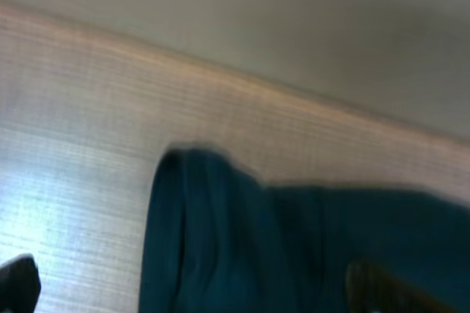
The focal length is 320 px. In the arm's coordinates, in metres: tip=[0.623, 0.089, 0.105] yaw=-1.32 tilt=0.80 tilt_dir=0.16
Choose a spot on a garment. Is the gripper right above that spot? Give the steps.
Garment: at (253, 246)
Going straight down, the gripper lands at: (175, 270)
Error right in the image ~ 0.050 m
Error up in the image ~ 0.015 m
Image right, in the arm's axes = (cos(yaw), sin(yaw)) = (cos(-1.32), sin(-1.32)) = (0.248, -0.969)
Image up, in the arm's axes = (-sin(yaw), cos(yaw)) = (0.969, 0.248)
Move = error right * image right + error up * image up = 0.050 * (0.248, -0.969) + 0.015 * (0.969, 0.248) = (0.027, -0.045) m
New position = tip + move = (0.623, 0.089) + (0.027, -0.045) = (0.650, 0.044) m
Length of the move = sqrt(0.027**2 + (-0.045)**2) = 0.052 m
Lined up (within 0.02 m)? 0.052 >= 0.02, so no
